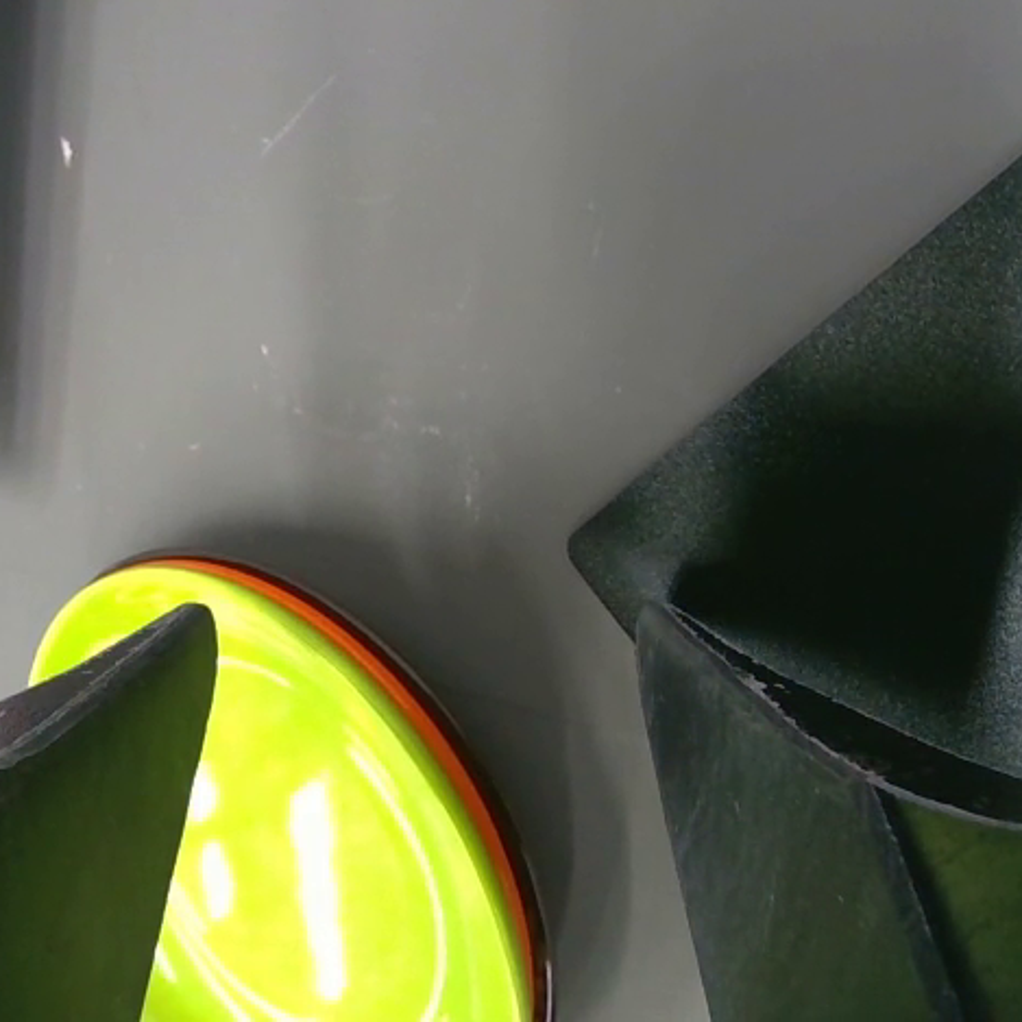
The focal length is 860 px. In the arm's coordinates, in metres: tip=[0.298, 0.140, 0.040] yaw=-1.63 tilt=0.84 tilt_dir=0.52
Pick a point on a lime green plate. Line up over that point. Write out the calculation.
Lime green plate: pixel (347, 890)
Where the gripper would land: (500, 583)
Error right in the picture ≈ -0.033 m
Error up in the picture ≈ -0.078 m
Picture right, in the arm's axes = (cos(yaw), sin(yaw)) = (cos(-1.63), sin(-1.63)) = (-0.059, -0.998)
Picture up, in the arm's axes = (-sin(yaw), cos(yaw)) = (0.998, -0.059)
Move = error right × picture right + error up × picture up = -0.033 × (-0.059, -0.998) + (-0.078) × (0.998, -0.059) = (-0.076, 0.038) m
Goal = tip + move = (0.298, 0.140) + (-0.076, 0.038) = (0.222, 0.178) m
Length of the move = √((-0.076)² + 0.038²) = 0.085 m
Lined up already (within 0.02 m)? 0.085 ≥ 0.02, so no
